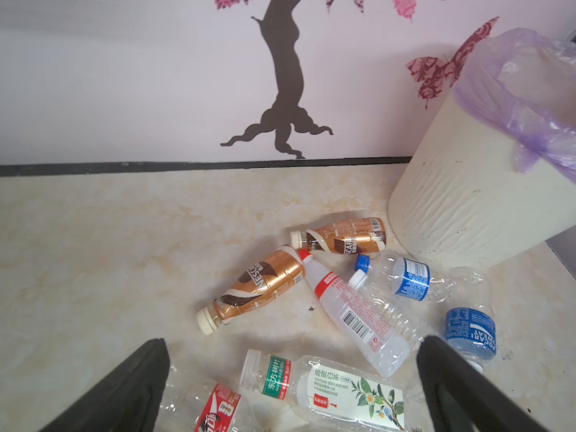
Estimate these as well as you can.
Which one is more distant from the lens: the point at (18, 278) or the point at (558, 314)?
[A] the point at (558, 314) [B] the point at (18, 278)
A
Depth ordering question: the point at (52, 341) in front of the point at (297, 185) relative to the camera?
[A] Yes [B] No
A
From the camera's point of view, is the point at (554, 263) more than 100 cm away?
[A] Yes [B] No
B
